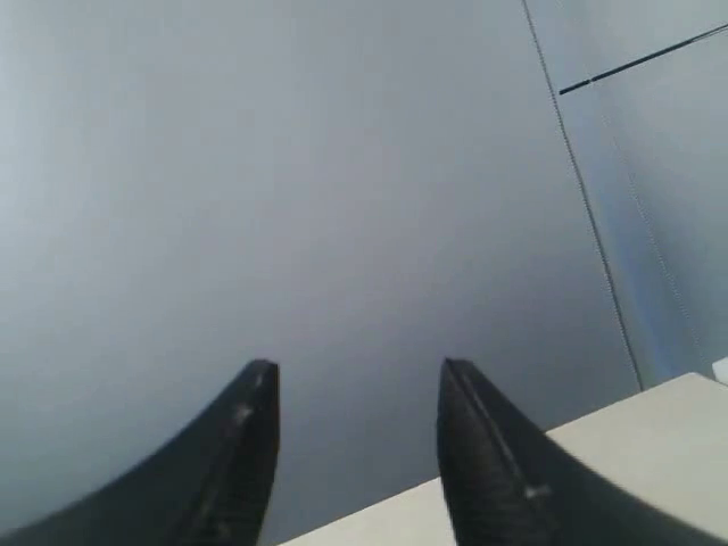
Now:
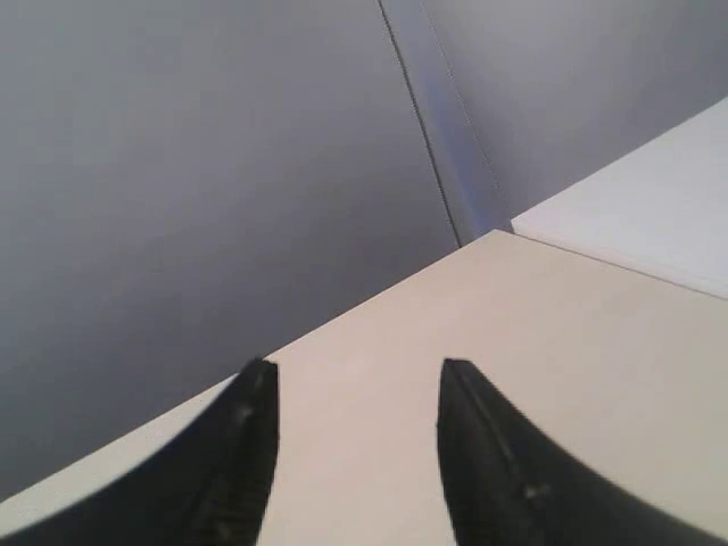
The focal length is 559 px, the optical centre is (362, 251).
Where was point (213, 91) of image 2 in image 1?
[395, 222]
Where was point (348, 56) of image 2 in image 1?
[525, 190]
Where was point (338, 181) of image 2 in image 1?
[508, 310]
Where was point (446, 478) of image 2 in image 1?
on the gripper
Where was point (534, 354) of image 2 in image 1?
out of view
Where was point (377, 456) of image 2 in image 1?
out of view
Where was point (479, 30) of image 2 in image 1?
[666, 165]
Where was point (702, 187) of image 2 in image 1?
out of view
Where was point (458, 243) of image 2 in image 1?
[641, 386]
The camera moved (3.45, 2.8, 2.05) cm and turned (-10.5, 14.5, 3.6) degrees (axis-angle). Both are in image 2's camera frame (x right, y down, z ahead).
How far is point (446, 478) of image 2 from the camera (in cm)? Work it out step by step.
Match in image 1: it moves with the camera, so can't triangulate
Estimated depth ≈ 11.1 cm
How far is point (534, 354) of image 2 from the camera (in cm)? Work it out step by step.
Match in image 1: out of view, so can't triangulate
Estimated depth ≈ 49.8 cm
